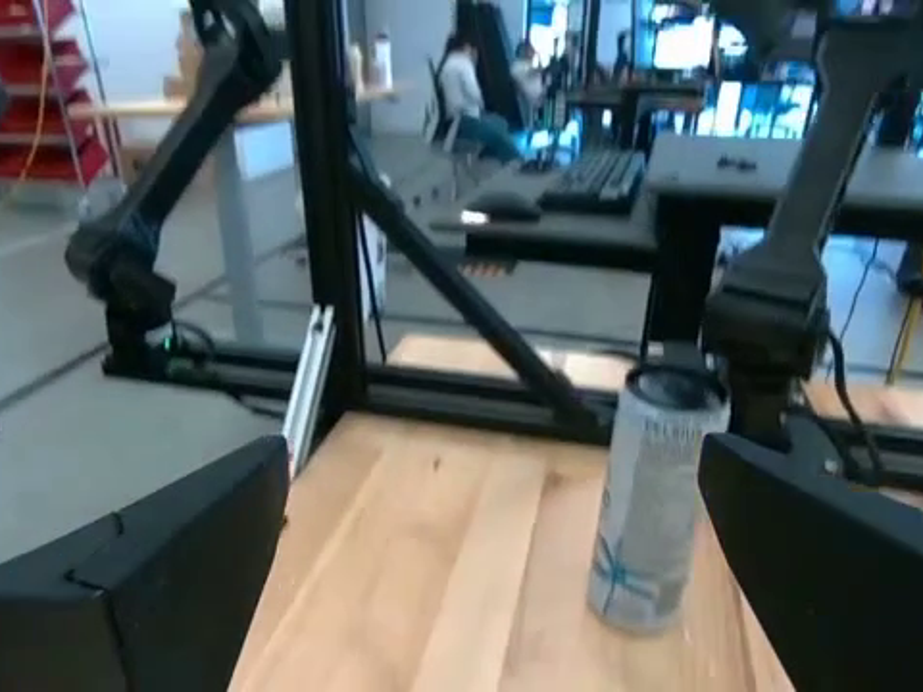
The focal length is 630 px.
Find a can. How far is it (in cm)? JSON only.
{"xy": [672, 396], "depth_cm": 32.4}
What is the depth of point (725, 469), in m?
0.10
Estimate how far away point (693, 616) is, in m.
0.39
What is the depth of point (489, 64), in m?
3.77
